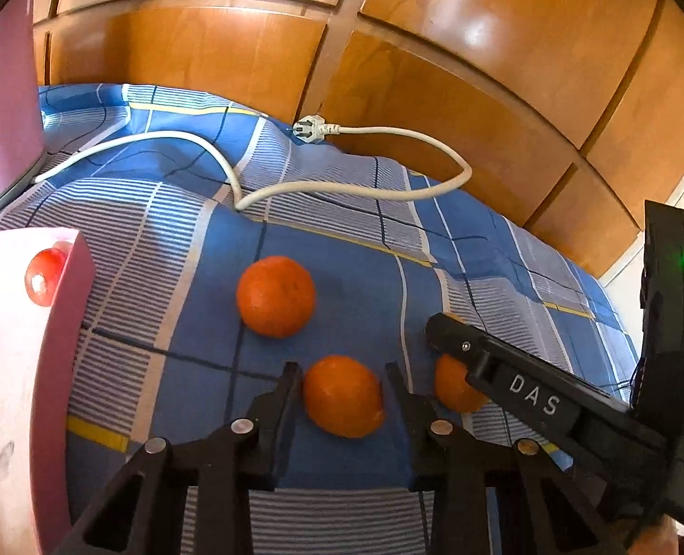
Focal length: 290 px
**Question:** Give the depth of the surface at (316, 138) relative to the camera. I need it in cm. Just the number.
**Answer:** 29.3

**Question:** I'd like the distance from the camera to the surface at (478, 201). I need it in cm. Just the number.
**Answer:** 34.7

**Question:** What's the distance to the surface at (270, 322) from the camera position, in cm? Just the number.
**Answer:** 12.8

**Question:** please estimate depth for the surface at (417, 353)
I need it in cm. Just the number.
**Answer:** 17.2

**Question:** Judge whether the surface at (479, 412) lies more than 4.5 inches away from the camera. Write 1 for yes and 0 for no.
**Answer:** 1

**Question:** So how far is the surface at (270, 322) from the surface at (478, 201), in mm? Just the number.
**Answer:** 328

